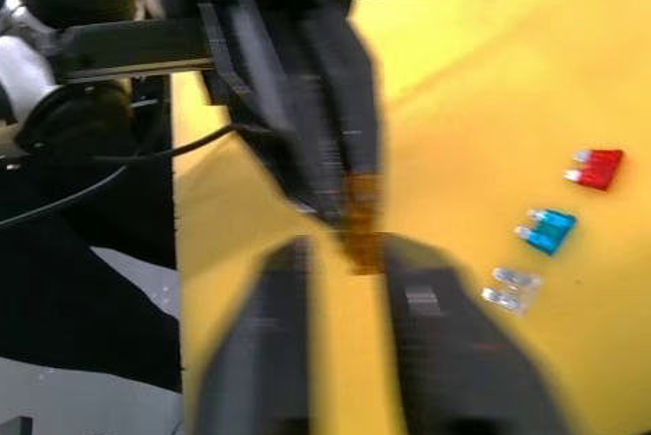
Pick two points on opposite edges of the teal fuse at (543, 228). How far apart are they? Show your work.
True size ≈ 1.7 cm
Edge pixels: (533, 245), (555, 211)
Apparent size = sqrt((555 - 533)^2 + (245 - 211)^2) = 40 px
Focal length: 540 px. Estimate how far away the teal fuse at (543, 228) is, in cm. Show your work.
Distance = focal length * true size / apparent size = 540 * 1.7 / 40 = 22.9 cm
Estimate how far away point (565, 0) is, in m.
0.29
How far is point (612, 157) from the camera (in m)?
0.22
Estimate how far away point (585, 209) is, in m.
0.22
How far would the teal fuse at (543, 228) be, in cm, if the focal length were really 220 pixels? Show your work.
Distance = focal length * true size / apparent size = 220 * 1.7 / 40 = 9.3 cm
